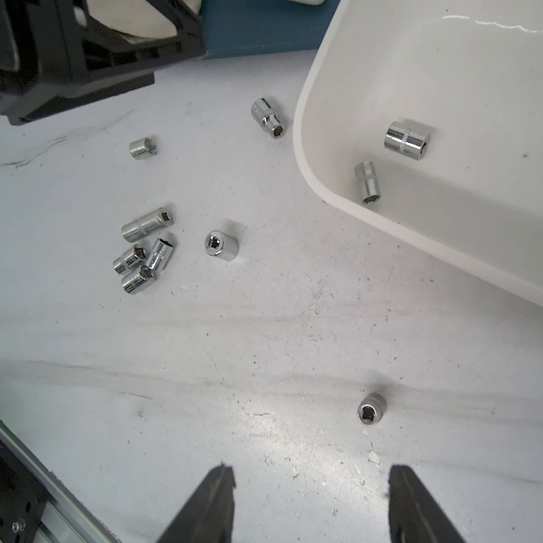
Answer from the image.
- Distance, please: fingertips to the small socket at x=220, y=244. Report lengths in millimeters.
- around 204 mm
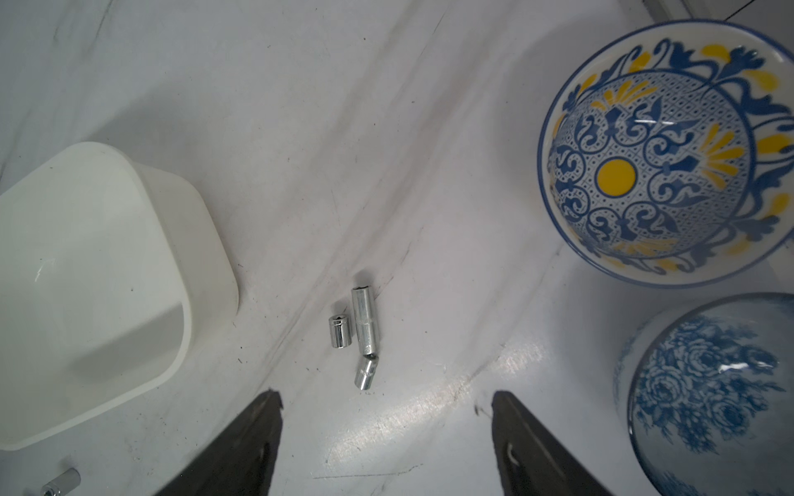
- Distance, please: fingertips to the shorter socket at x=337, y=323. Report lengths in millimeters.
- around 136 mm
